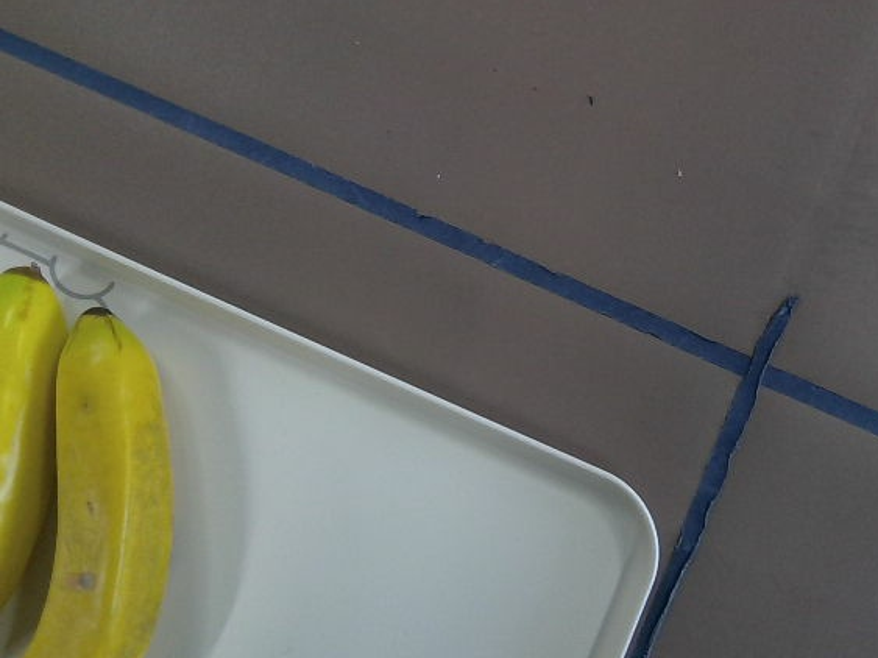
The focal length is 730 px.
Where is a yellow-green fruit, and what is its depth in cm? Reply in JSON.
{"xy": [33, 325], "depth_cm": 29.2}
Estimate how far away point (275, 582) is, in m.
0.305
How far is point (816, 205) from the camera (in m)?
0.334
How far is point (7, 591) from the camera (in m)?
0.287
